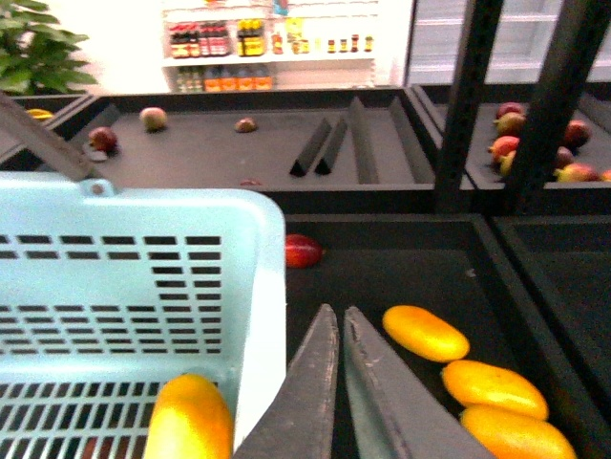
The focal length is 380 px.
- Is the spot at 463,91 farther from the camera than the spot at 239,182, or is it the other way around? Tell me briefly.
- The spot at 239,182.
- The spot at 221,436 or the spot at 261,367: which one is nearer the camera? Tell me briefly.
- The nearer one is the spot at 261,367.
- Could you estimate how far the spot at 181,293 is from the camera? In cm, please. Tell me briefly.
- It's roughly 31.5 cm from the lens.
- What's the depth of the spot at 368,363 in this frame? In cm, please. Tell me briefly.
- Looks like 7.3 cm.
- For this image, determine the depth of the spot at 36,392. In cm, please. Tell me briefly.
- I'd estimate 36.5 cm.
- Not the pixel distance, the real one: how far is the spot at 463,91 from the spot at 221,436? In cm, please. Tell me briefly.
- roughly 59.8 cm
